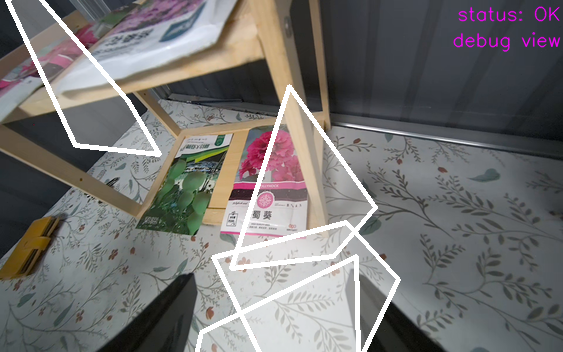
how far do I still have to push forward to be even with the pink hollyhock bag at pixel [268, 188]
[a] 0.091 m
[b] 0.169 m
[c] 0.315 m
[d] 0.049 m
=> b
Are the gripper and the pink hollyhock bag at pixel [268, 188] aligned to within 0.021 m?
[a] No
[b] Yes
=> a
